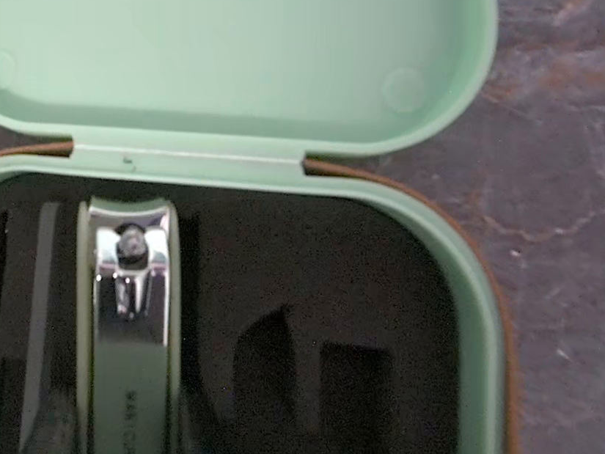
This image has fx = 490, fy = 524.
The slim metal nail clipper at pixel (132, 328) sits 8.0cm from the camera.
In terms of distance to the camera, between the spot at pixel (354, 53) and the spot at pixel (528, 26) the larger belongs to the spot at pixel (528, 26).
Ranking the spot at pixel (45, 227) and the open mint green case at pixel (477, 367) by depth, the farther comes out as the open mint green case at pixel (477, 367).
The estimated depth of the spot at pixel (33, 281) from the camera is 8.6cm.
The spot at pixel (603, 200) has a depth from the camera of 12.4cm.
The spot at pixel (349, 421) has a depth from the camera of 10.2cm.
